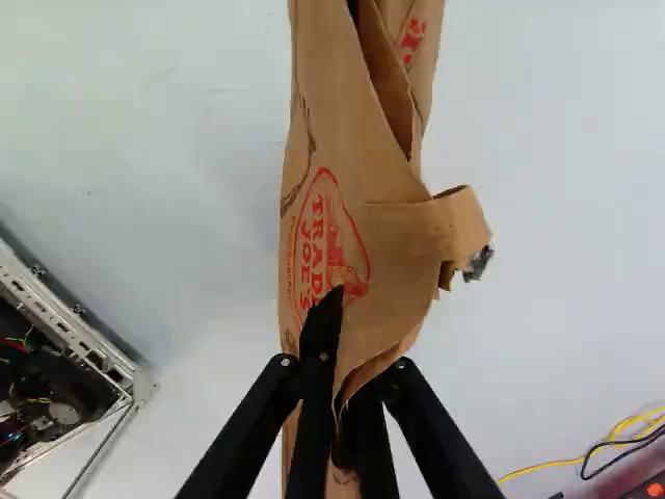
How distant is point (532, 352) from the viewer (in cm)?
67.9

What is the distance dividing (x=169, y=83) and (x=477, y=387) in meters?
0.989

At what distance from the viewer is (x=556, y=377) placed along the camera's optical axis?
0.722 meters

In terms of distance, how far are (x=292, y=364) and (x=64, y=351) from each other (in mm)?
600

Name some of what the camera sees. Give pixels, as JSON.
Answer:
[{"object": "creased bag", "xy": [358, 239]}]

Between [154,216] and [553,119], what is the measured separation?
0.805m

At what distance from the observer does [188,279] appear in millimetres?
522

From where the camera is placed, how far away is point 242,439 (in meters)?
0.089

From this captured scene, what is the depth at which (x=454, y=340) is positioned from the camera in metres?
0.641

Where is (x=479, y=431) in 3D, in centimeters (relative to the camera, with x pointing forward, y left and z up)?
(76.7, -43.2, -54.1)

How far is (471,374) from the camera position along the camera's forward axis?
685 mm

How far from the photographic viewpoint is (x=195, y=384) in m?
0.611

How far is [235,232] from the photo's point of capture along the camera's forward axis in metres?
0.500

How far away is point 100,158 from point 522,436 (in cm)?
132.5

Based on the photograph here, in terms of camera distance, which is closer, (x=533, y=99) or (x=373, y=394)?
(x=373, y=394)

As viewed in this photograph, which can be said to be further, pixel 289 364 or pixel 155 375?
pixel 155 375

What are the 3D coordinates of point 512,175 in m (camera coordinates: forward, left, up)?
(0.512, -0.356, 0.175)
